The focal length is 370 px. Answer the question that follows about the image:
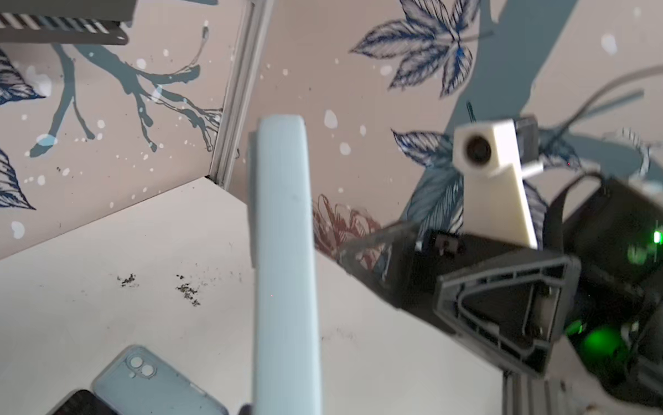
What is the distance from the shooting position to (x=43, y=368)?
0.383 metres

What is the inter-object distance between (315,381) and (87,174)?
652 mm

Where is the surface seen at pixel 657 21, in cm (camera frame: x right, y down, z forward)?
(40.1, -21.9, 53.7)

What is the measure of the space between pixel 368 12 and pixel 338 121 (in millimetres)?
184

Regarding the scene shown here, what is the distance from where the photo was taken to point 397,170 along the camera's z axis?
0.729 meters

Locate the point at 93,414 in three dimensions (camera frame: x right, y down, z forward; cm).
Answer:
(-25.3, 20.6, 36.3)

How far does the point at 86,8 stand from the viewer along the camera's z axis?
11.76 inches

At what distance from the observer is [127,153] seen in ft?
2.063

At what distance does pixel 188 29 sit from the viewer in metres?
0.630

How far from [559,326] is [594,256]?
93 mm

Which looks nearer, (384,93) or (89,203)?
(89,203)

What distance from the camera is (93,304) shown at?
473mm

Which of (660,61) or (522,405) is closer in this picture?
(660,61)

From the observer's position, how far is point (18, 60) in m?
0.408

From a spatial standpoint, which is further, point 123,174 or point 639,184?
point 123,174

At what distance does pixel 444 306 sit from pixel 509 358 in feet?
0.158

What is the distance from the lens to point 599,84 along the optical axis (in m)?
0.578
